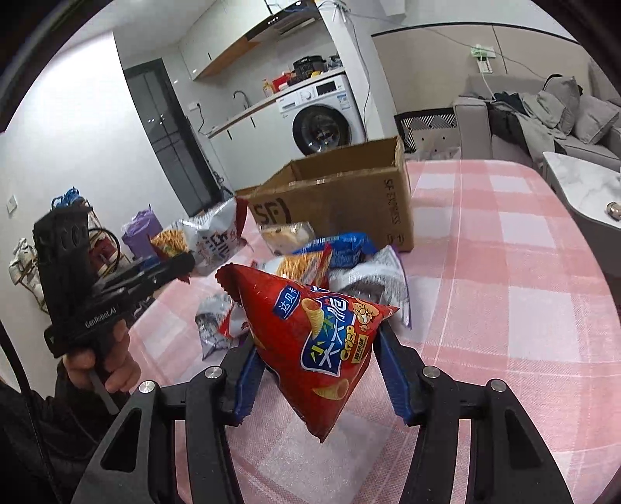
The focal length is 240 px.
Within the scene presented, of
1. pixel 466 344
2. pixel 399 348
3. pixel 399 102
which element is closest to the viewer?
pixel 399 348

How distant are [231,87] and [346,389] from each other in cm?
350.0

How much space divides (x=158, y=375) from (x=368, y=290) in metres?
0.309

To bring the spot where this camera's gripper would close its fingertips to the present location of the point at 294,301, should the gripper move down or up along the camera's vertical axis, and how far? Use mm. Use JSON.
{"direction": "up", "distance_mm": 24}

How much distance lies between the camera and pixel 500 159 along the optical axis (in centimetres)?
104.6

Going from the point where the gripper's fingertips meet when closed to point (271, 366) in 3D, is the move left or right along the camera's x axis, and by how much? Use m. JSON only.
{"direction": "left", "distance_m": 0.022}

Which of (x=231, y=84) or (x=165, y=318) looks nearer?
(x=165, y=318)

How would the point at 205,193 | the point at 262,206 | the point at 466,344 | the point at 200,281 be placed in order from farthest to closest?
the point at 205,193
the point at 200,281
the point at 262,206
the point at 466,344

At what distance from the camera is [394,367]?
84mm

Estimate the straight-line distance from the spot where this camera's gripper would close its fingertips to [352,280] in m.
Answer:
0.088

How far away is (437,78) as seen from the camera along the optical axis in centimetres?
149.0

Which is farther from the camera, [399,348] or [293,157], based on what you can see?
[293,157]

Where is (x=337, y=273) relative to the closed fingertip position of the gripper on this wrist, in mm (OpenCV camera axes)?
(15, -31, 105)

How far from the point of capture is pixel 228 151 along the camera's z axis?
8.106 ft

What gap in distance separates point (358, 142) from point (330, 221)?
5.662ft

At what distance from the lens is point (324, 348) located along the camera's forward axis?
0.302ft

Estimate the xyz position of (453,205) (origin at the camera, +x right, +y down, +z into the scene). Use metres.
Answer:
(0.224, -0.106, 0.350)

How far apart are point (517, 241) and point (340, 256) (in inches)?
9.82

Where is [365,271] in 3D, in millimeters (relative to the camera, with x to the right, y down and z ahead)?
(40, 4, 209)

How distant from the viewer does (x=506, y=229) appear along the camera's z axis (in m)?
0.265

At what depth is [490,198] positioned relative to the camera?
13.09 inches

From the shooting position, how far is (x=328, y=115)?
1.631 metres

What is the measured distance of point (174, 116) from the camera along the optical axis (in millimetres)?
2069

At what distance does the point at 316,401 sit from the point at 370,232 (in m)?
0.242

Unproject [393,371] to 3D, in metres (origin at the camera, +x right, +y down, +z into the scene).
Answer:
(0.029, 0.041, 0.084)

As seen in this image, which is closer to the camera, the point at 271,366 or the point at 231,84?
the point at 271,366

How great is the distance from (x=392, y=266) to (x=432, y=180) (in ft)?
1.114
